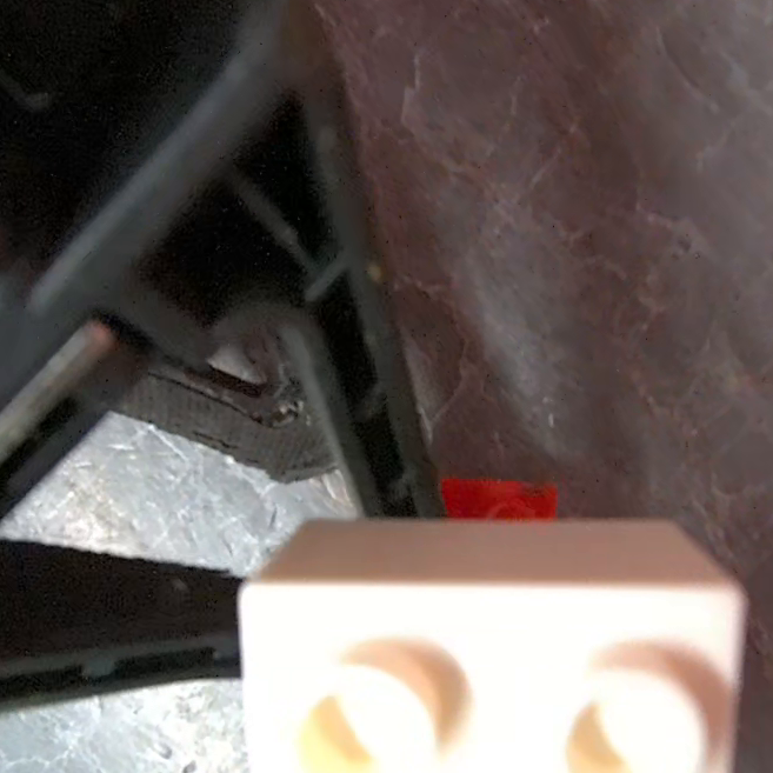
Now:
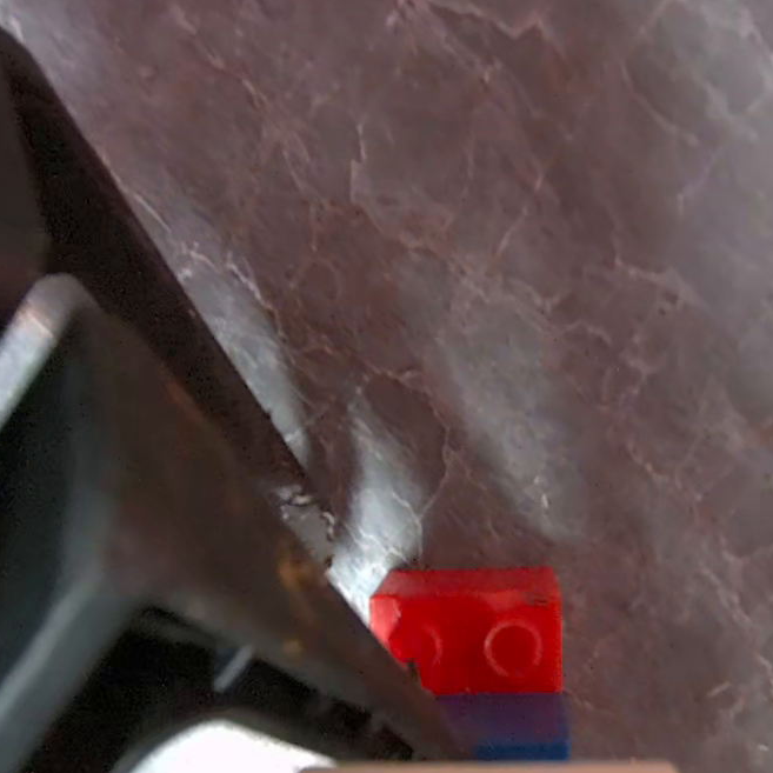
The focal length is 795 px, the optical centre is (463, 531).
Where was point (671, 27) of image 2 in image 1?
[703, 8]
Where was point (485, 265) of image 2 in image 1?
[517, 195]
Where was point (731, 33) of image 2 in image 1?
[755, 19]
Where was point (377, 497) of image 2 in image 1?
hidden
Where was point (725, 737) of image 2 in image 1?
hidden
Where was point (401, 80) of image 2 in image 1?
[459, 22]
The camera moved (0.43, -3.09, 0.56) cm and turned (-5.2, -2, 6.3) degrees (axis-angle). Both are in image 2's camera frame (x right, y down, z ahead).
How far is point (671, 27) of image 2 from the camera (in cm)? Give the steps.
Same point in image 1: (703, 8)
Lens distortion: small, but non-square pixels can throw off triangulation
Depth ≈ 13.4 cm
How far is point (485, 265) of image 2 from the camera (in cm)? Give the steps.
Same point in image 1: (517, 195)
Lens distortion: small, but non-square pixels can throw off triangulation
Depth ≈ 14.1 cm
